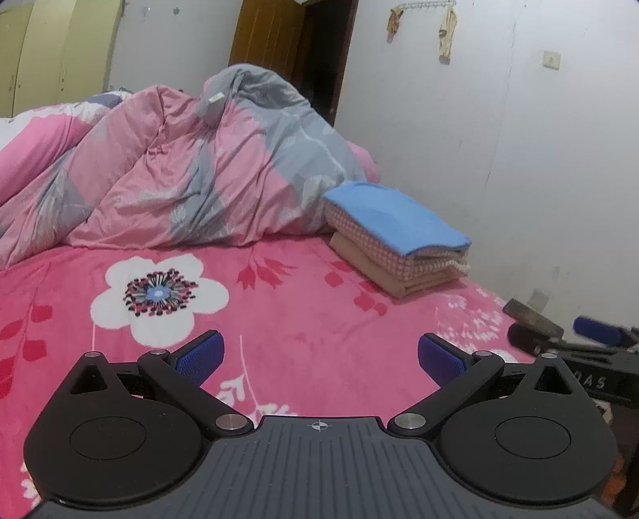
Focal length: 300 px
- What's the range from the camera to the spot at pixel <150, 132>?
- 633 mm
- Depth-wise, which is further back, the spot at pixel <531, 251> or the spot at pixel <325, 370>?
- the spot at pixel <531, 251>
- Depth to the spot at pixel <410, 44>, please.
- 1392 mm
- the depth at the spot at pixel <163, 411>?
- 57 mm
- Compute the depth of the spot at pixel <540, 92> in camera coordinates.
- 903 mm
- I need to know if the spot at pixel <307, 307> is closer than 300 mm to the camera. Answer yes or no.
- no
